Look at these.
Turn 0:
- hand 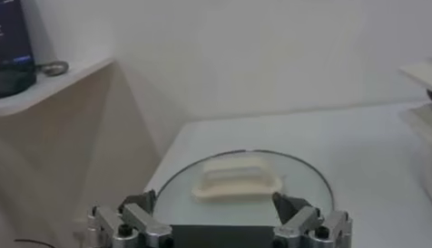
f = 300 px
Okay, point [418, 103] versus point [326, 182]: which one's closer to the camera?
point [326, 182]

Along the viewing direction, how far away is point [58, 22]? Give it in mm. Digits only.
745

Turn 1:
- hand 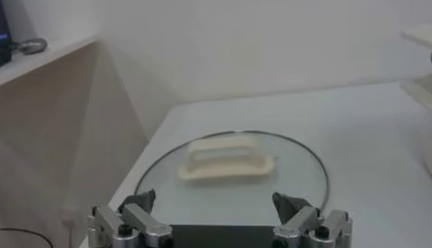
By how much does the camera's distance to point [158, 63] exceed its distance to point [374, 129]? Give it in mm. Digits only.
223

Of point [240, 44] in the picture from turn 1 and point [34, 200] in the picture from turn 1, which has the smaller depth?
point [240, 44] in the picture from turn 1

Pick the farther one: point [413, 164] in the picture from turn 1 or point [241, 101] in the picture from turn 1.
point [241, 101] in the picture from turn 1

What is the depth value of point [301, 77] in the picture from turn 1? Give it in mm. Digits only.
675

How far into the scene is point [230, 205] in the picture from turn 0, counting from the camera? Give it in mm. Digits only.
457

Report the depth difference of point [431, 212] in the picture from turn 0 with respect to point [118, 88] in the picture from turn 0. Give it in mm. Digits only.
-403

